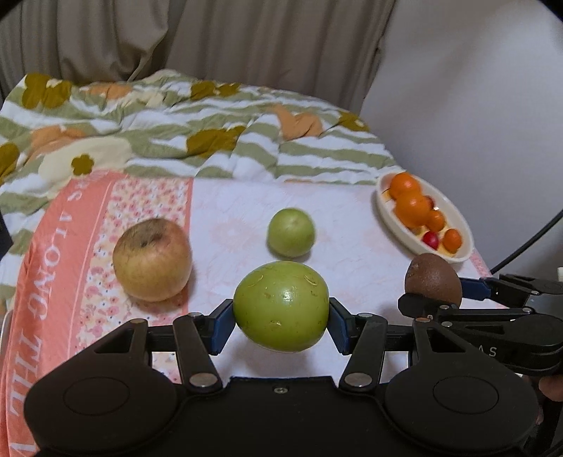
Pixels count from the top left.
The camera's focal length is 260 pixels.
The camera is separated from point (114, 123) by 26 inches.
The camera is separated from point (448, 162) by 33 inches.
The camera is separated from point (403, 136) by 41 inches.
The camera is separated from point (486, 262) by 28 inches.
